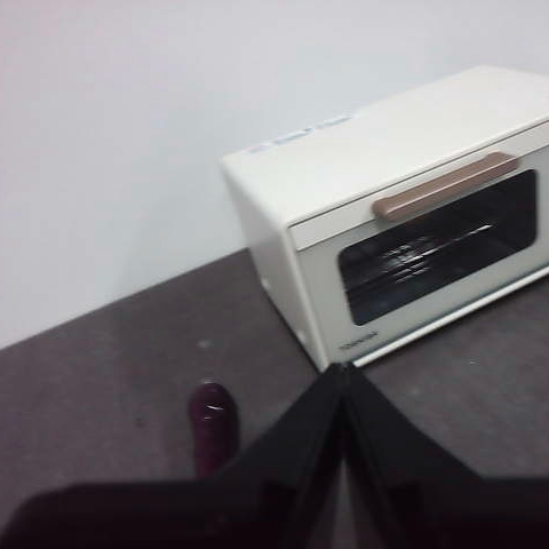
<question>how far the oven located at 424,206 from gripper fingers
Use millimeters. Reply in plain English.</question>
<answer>From the fingertips, the distance to the oven located at 424,206 comes to 323 mm.</answer>
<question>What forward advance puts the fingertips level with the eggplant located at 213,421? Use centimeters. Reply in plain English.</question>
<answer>To be level with the eggplant located at 213,421, the gripper must still advance 30.7 cm.</answer>
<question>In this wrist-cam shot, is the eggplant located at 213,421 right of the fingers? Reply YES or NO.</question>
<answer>NO</answer>
